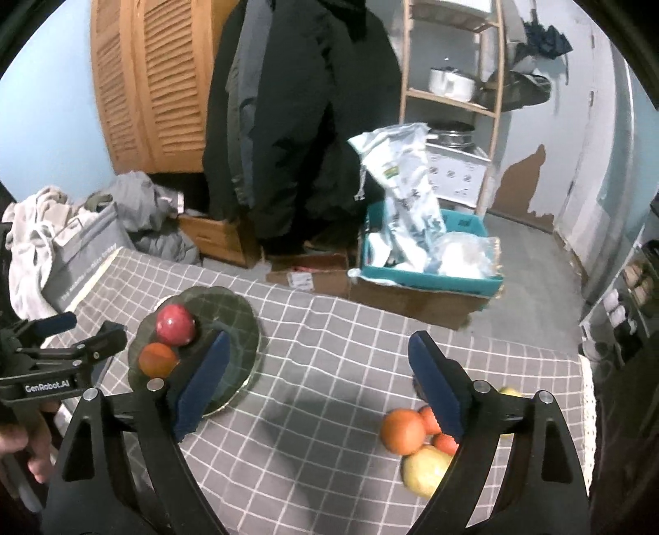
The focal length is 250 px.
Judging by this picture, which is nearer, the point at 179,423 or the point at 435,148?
the point at 179,423

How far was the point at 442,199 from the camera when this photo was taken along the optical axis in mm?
709

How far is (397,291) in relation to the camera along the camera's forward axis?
568 mm

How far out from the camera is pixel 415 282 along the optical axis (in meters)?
0.54

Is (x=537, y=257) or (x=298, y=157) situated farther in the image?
(x=537, y=257)

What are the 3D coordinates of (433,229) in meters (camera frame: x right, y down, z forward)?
(0.289, -0.092, 0.590)

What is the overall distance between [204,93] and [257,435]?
824 mm

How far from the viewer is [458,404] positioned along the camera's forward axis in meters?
0.06

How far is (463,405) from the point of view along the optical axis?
0.199 ft

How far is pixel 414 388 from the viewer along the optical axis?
331mm

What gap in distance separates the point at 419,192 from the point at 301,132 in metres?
0.33

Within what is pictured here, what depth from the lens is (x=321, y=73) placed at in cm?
45.6

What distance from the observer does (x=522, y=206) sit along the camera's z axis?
128.9cm

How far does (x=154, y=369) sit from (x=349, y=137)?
61.2 cm

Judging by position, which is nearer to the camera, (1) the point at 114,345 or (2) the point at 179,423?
(2) the point at 179,423

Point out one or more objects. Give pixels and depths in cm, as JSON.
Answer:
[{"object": "grey checked worktop", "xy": [321, 412], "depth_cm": 30.3}]

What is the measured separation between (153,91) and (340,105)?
67.2 centimetres

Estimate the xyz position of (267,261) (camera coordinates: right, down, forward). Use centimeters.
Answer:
(-21.9, -1.9, 106.4)
